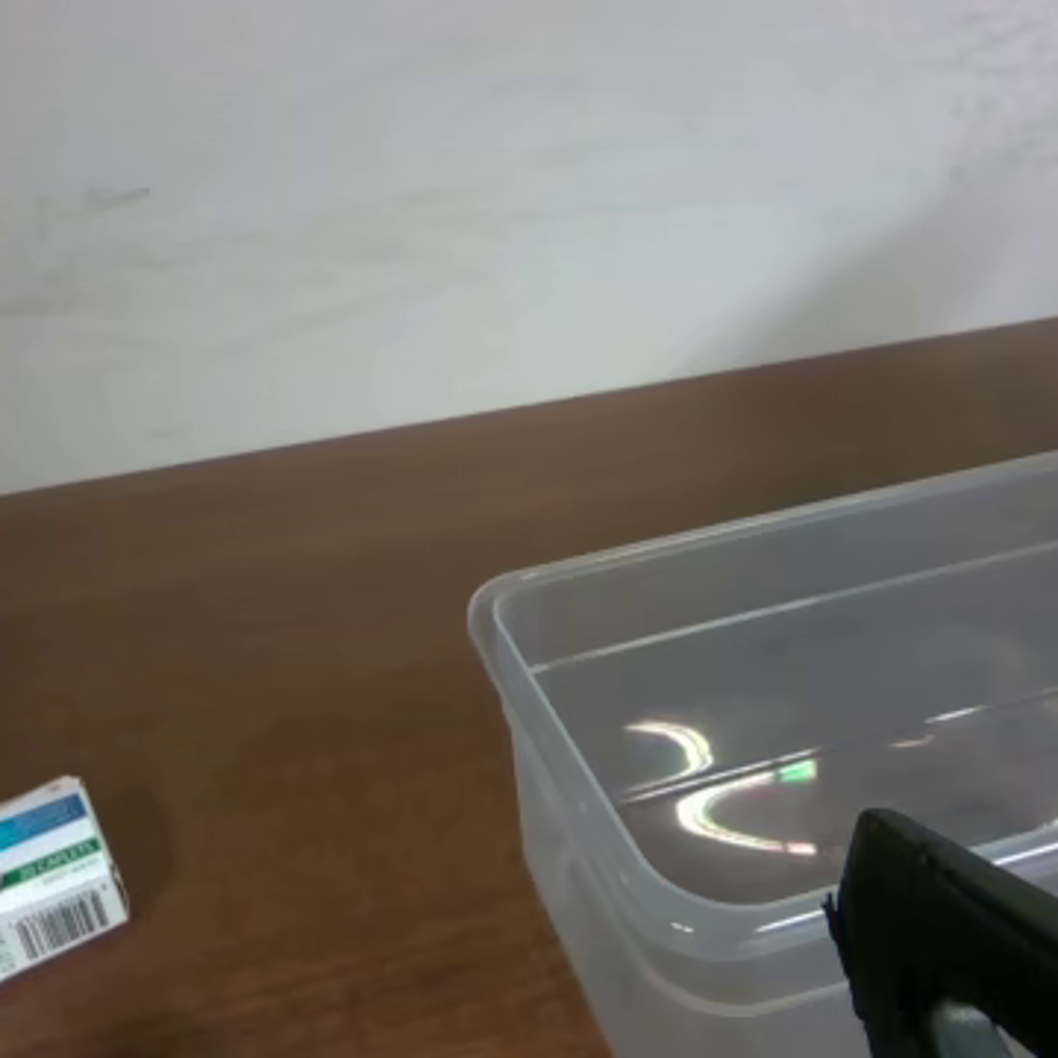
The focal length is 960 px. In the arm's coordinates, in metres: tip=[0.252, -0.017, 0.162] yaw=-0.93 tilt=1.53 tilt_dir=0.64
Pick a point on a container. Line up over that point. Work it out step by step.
Container: at (1003, 650)
Where the gripper would land: below the picture
Error right in the picture ≈ 0.205 m
Error up in the picture ≈ 0.208 m
Picture right, in the arm's axes = (cos(yaw), sin(yaw)) = (cos(-0.93), sin(-0.93)) = (0.598, -0.802)
Picture up, in the arm's axes = (-sin(yaw), cos(yaw)) = (0.802, 0.598)
Move = error right × picture right + error up × picture up = 0.205 × (0.598, -0.802) + 0.208 × (0.802, 0.598) = (0.289, -0.040) m
Target = tip + move = (0.252, -0.017) + (0.289, -0.040) = (0.541, -0.057) m
Distance to move = √(0.289² + (-0.040)²) = 0.292 m
Already lined up (within 0.02 m)? 0.292 ≥ 0.02, so no
